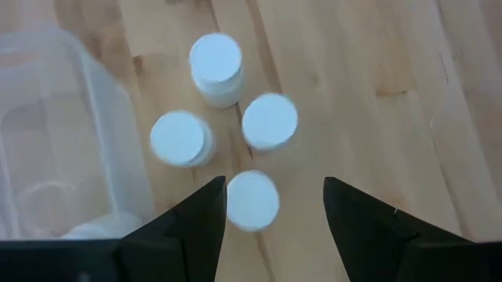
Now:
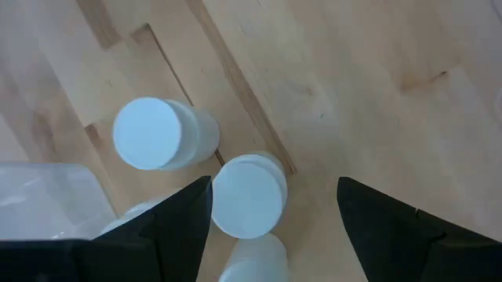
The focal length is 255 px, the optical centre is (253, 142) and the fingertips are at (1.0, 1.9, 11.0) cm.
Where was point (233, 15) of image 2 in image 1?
[273, 5]
